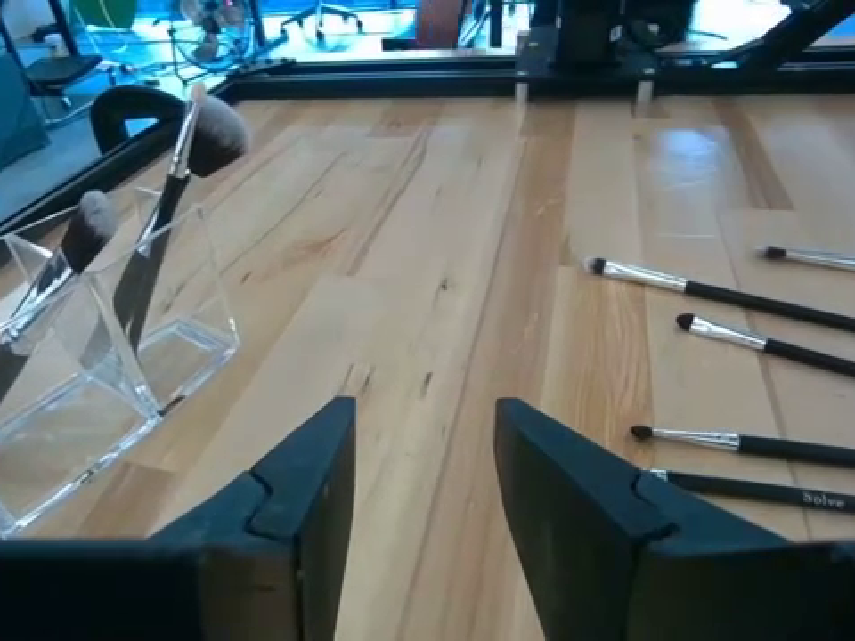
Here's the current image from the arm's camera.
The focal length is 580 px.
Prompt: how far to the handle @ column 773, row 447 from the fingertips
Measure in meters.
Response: Something like 0.169 m.

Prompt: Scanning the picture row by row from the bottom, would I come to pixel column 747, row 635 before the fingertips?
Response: Yes.

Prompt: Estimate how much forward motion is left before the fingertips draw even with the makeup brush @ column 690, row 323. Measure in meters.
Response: Still 0.155 m.

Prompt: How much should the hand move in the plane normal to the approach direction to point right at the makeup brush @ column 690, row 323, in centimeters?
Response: Shift 13.5 cm right and 3.4 cm down.

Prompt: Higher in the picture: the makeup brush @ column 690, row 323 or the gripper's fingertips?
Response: In the picture, the makeup brush @ column 690, row 323 appears higher than the gripper's fingertips.

